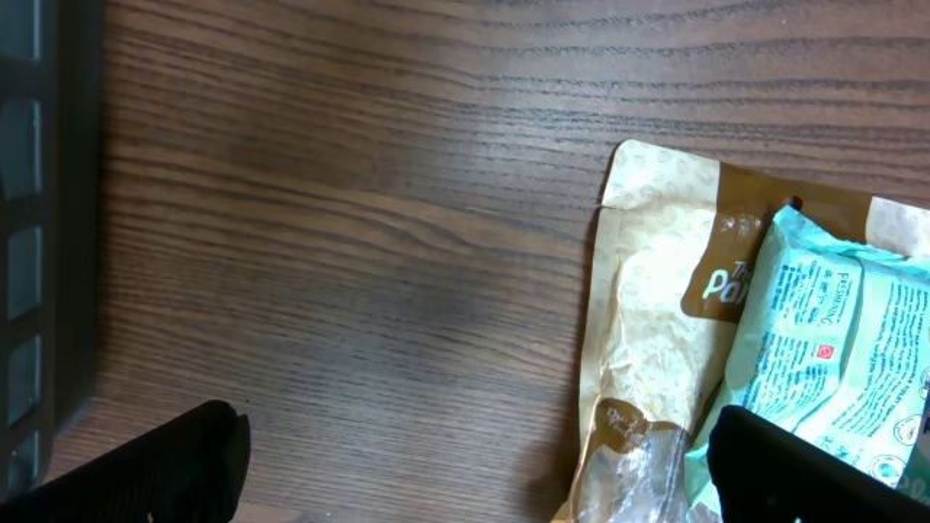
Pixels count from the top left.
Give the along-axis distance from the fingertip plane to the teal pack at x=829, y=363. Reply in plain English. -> The approach depth from the fingertips to the teal pack at x=829, y=363 is about 70 millimeters.
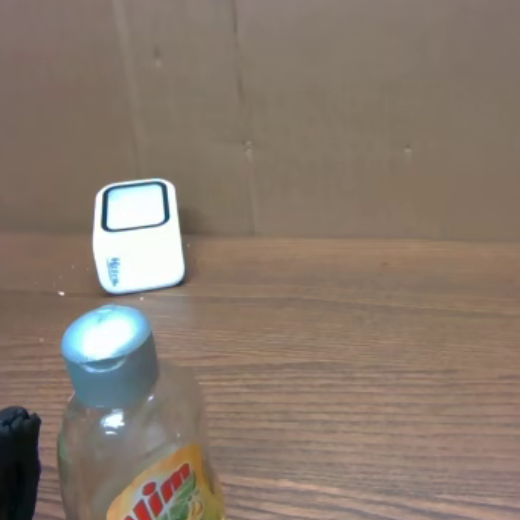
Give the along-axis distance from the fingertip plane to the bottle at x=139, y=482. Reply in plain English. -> The approach depth from the fingertips to the bottle at x=139, y=482 is about 58 millimeters.
